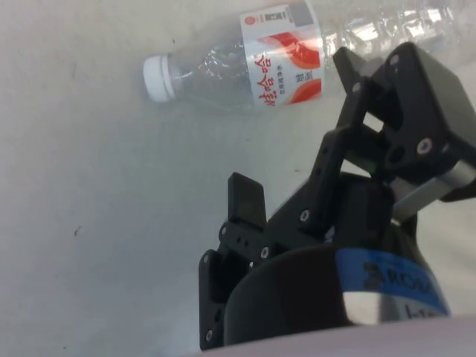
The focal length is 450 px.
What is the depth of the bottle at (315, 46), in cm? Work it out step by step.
Real size: about 20.1 cm
Edge pixels: (147, 89), (452, 12)
Size in the image = sqrt((452 - 147)^2 + (89 - 12)^2) = 315 px
Depth = focal length * real size / size in the image = 450 * 20.1 / 315 = 28.7 cm
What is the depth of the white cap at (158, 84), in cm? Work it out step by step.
Real size: about 3.1 cm
Edge pixels: (154, 56), (162, 102)
Size in the image = sqrt((162 - 154)^2 + (102 - 56)^2) = 47 px
Depth = focal length * real size / size in the image = 450 * 3.1 / 47 = 29.7 cm
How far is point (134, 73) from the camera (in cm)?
35.4
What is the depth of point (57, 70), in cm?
35.0
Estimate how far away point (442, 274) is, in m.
0.526
